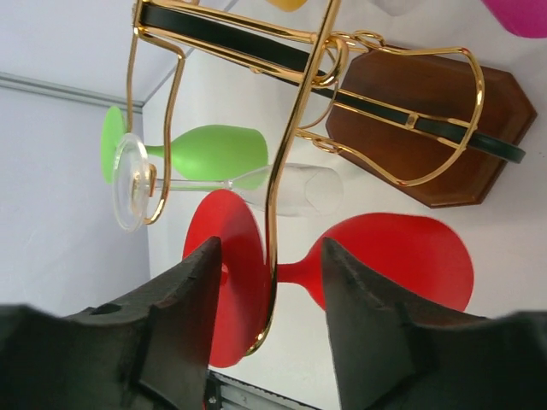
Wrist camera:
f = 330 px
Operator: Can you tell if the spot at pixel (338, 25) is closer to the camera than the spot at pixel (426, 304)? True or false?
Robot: false
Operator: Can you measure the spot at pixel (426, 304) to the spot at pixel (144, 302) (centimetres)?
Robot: Somewhere around 6.6 centimetres.
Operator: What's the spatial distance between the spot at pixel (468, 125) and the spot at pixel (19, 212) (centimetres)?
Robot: Just about 97.3 centimetres.
